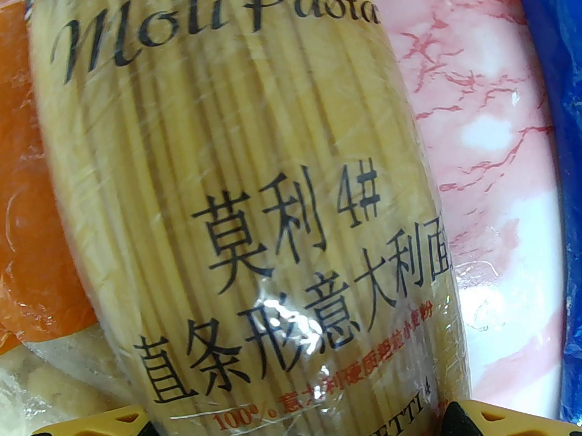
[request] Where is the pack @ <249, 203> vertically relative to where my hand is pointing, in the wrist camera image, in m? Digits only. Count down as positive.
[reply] -0.061
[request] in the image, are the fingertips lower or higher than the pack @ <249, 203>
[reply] lower
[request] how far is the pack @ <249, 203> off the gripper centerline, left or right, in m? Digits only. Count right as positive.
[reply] -0.004
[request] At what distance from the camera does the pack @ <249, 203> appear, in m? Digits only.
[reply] 0.059
